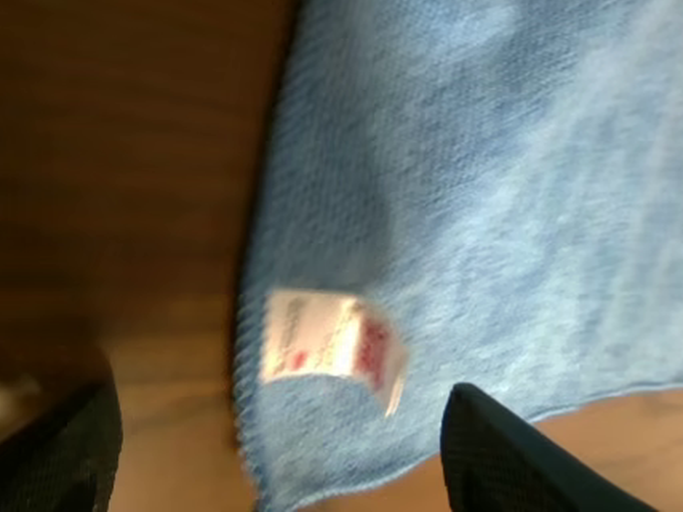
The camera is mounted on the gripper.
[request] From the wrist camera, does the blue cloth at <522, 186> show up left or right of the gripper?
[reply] right
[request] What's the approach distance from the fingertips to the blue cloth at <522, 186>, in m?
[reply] 0.057 meters
